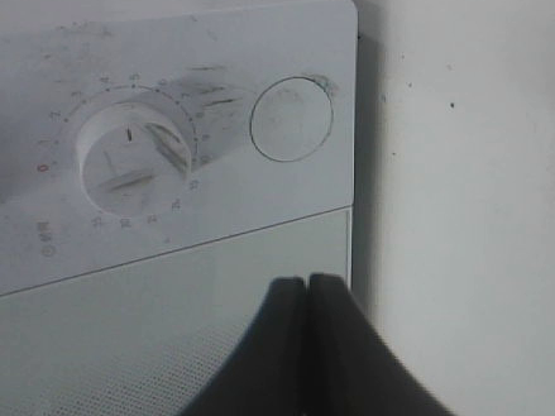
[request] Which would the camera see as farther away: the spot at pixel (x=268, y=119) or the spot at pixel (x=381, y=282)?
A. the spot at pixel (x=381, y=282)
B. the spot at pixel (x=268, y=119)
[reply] A
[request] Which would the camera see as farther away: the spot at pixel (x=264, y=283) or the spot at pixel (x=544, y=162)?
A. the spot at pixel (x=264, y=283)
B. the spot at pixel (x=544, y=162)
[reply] A
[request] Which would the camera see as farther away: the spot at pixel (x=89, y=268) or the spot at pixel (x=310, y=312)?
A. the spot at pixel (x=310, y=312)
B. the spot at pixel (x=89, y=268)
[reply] B
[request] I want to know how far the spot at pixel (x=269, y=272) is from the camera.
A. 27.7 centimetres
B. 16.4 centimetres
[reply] A
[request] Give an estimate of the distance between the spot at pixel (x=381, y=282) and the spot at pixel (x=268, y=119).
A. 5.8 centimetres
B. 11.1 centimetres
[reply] B
